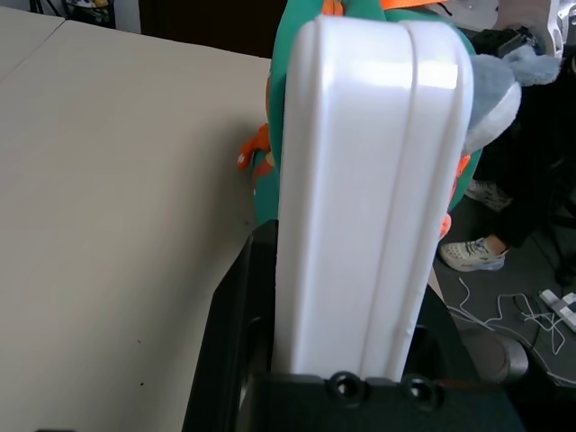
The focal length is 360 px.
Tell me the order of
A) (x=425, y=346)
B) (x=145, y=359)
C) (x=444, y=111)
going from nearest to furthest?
(x=444, y=111)
(x=425, y=346)
(x=145, y=359)

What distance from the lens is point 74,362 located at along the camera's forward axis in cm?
26.4

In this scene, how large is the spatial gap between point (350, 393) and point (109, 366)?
0.864 feet

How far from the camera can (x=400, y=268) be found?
6.7 cm

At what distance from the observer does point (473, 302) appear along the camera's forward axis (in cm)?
142.7

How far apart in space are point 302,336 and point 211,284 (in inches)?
10.72

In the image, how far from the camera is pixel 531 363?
0.448m

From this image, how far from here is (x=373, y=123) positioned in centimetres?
5.7

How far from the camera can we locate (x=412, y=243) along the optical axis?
2.57 inches

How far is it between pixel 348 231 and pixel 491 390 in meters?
0.038

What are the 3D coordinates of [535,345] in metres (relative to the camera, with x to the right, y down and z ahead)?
(0.934, 0.481, 1.334)

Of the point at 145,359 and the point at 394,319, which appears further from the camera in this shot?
the point at 145,359

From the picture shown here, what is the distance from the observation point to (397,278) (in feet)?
0.222

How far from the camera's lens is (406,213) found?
2.48 inches

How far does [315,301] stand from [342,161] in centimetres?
2.7

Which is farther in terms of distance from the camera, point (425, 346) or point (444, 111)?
point (425, 346)

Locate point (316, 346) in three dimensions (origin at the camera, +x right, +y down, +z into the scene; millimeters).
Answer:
(6, 26, 72)

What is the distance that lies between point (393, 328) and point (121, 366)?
10.31 inches

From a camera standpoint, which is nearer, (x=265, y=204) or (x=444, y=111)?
(x=444, y=111)

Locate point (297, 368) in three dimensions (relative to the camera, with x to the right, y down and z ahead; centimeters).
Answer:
(0.2, 3.1, 7.4)

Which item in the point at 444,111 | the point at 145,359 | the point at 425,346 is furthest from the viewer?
the point at 145,359

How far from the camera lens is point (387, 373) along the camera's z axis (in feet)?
0.251

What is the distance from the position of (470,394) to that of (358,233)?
34 millimetres
